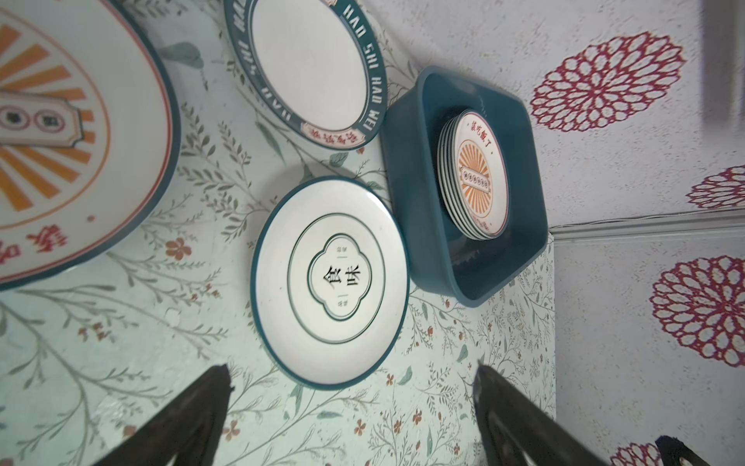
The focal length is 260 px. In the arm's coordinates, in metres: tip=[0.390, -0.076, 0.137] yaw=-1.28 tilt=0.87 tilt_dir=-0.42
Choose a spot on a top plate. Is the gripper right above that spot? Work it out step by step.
Top plate: pixel (306, 47)
Spot straight below the gripper: (238, 325)
Gap right in the picture ≈ 0.050 m
Gap up in the picture ≈ 0.249 m
Picture right, in the arm's axes = (cos(yaw), sin(yaw)) = (cos(-1.28), sin(-1.28)) = (0.287, -0.958)
Picture up, in the arm's axes = (-sin(yaw), cos(yaw)) = (0.958, 0.287)
Move = gap right × picture right + gap up × picture up = 0.050 × (0.287, -0.958) + 0.249 × (0.958, 0.287) = (0.253, 0.024) m
Goal = tip + move = (0.390, -0.076) + (0.253, 0.024) = (0.643, -0.052) m
Length of the move = √(0.253² + 0.024²) = 0.254 m
Lined up (within 0.02 m)? 0.254 ≥ 0.02, so no
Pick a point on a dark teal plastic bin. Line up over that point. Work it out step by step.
Dark teal plastic bin: pixel (461, 267)
Spot straight below the gripper: (238, 325)
Gap right in the picture ≈ 0.305 m
Gap up in the picture ≈ 0.045 m
Picture right, in the arm's axes = (cos(yaw), sin(yaw)) = (cos(-1.28), sin(-1.28)) = (0.287, -0.958)
Picture up, in the arm's axes = (-sin(yaw), cos(yaw)) = (0.958, 0.287)
Move = gap right × picture right + gap up × picture up = 0.305 × (0.287, -0.958) + 0.045 × (0.958, 0.287) = (0.131, -0.279) m
Goal = tip + move = (0.390, -0.076) + (0.131, -0.279) = (0.521, -0.355) m
Length of the move = √(0.131² + (-0.279)²) = 0.308 m
Lined up to begin with (within 0.02 m)? 0.308 ≥ 0.02, so no
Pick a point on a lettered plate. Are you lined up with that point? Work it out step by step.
Lettered plate: pixel (330, 270)
Spot straight below the gripper: (238, 325)
Gap right in the picture ≈ 0.082 m
Gap up in the picture ≈ 0.039 m
Picture right, in the arm's axes = (cos(yaw), sin(yaw)) = (cos(-1.28), sin(-1.28)) = (0.287, -0.958)
Picture up, in the arm's axes = (-sin(yaw), cos(yaw)) = (0.958, 0.287)
Move = gap right × picture right + gap up × picture up = 0.082 × (0.287, -0.958) + 0.039 × (0.958, 0.287) = (0.061, -0.067) m
Goal = tip + move = (0.390, -0.076) + (0.061, -0.067) = (0.451, -0.143) m
Length of the move = √(0.061² + (-0.067)²) = 0.091 m
Lined up (within 0.02 m)? 0.091 ≥ 0.02, so no
